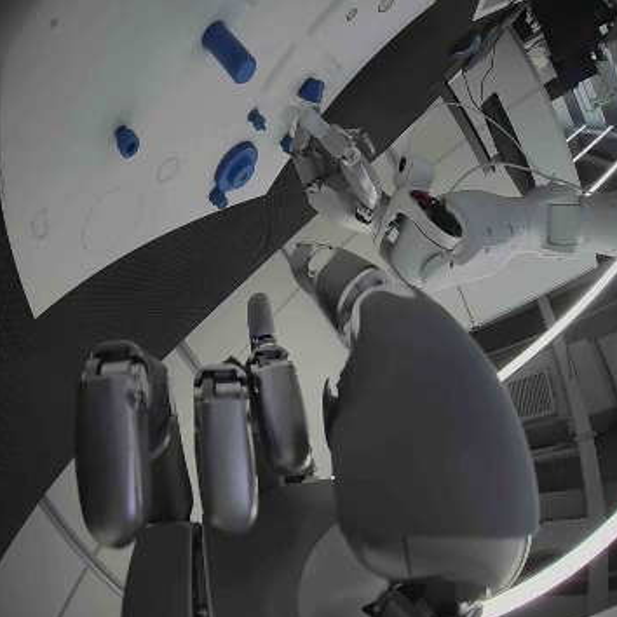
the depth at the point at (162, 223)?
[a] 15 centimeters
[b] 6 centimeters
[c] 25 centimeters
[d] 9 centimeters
c
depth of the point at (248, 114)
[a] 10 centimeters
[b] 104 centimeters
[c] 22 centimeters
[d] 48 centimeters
c
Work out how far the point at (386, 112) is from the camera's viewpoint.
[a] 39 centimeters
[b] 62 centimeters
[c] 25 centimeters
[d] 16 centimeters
b
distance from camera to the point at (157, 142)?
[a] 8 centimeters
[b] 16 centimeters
b
